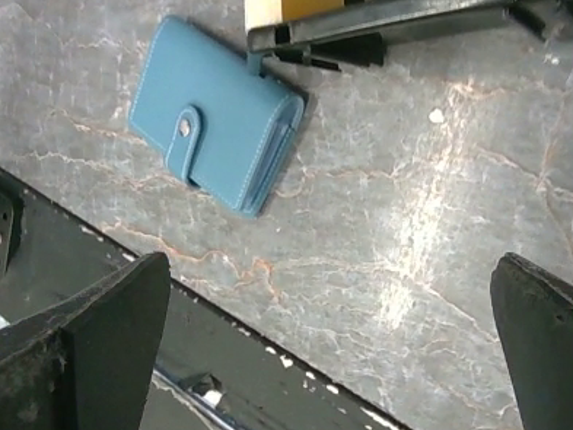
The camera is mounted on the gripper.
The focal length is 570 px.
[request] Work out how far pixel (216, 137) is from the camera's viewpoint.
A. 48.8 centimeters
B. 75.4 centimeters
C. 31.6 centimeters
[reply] C. 31.6 centimeters
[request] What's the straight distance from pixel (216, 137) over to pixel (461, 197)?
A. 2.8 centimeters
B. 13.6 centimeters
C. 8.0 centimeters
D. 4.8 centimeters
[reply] B. 13.6 centimeters
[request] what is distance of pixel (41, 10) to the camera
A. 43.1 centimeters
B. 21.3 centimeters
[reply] A. 43.1 centimeters
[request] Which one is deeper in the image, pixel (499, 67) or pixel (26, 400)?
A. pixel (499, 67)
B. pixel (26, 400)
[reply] A. pixel (499, 67)
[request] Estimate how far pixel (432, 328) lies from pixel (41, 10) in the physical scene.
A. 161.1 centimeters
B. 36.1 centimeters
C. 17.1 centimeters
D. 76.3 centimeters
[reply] B. 36.1 centimeters
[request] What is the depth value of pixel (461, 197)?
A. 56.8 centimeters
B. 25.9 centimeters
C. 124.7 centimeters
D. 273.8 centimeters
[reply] B. 25.9 centimeters
